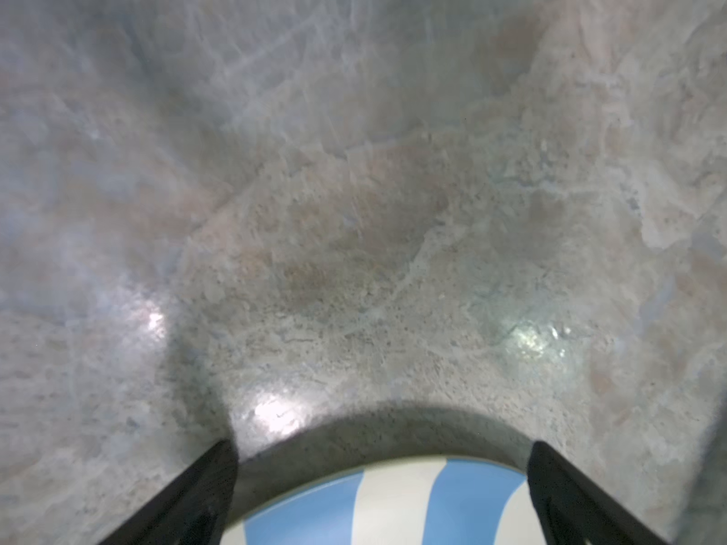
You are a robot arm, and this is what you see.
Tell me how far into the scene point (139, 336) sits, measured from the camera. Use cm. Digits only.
8.4
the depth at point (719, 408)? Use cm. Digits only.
14.3
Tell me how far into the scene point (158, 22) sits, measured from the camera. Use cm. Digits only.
7.0
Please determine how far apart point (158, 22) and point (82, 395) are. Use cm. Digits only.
8.8
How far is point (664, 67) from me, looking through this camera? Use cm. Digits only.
9.3
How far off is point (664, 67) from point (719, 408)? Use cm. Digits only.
16.0
